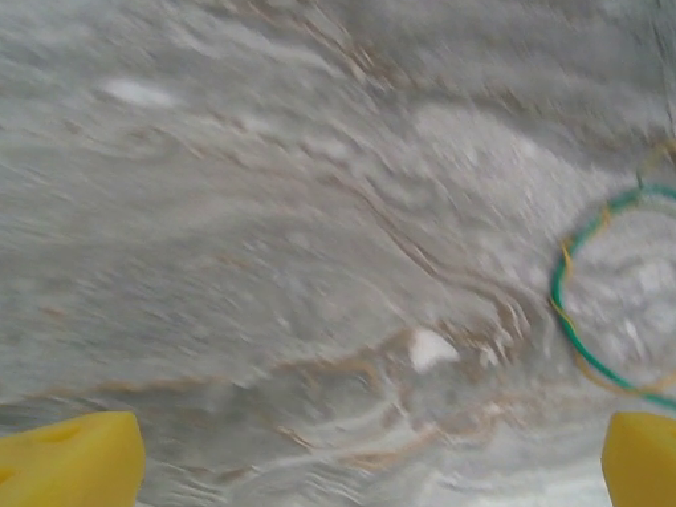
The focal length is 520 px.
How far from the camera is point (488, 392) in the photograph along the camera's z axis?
22.2 cm

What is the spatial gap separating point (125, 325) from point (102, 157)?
7.8 cm

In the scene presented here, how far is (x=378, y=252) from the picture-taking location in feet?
0.781

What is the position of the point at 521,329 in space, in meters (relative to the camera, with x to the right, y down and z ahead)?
(0.085, 0.035, 0.236)

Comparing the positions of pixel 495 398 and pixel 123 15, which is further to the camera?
pixel 123 15

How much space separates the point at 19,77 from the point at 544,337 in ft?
0.879

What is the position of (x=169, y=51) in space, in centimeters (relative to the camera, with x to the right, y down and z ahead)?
(-8.4, -10.0, 26.0)

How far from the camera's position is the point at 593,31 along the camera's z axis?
322mm

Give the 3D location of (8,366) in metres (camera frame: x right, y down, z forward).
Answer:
(-0.121, 0.042, 0.196)

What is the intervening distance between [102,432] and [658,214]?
290 millimetres

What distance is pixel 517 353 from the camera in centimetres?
23.1

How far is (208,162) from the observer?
0.241 metres

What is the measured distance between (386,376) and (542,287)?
0.296ft

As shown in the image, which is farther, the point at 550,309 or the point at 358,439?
the point at 550,309

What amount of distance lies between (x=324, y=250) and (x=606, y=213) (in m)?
0.155

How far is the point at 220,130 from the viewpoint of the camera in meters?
0.248

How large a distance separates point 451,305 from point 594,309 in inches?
2.92

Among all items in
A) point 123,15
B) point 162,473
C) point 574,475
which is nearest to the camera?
point 162,473

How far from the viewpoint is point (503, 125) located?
0.279m

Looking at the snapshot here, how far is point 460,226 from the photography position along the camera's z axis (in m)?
0.251

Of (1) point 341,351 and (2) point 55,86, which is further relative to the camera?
(2) point 55,86

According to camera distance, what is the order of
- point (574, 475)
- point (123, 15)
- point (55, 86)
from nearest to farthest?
point (574, 475)
point (55, 86)
point (123, 15)

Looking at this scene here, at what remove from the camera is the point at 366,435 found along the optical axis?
0.681 feet
